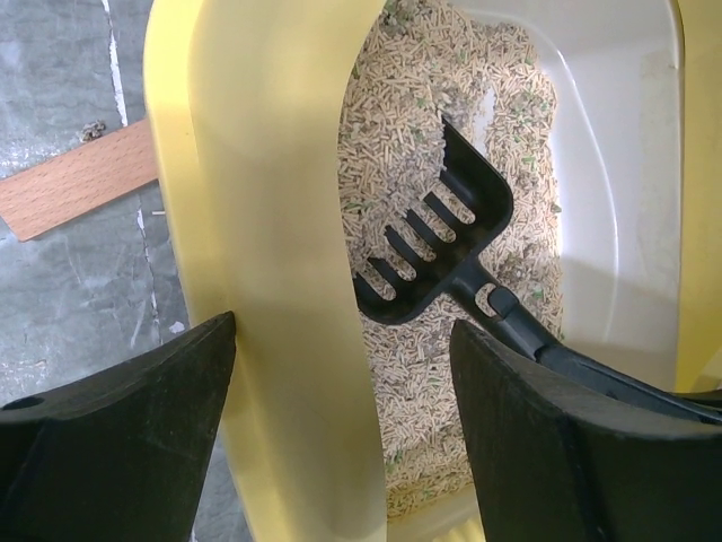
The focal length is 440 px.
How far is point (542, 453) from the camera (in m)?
0.07
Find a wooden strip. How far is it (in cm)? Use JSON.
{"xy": [86, 177], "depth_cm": 19.0}
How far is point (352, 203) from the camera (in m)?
0.23
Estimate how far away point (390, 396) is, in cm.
27.2
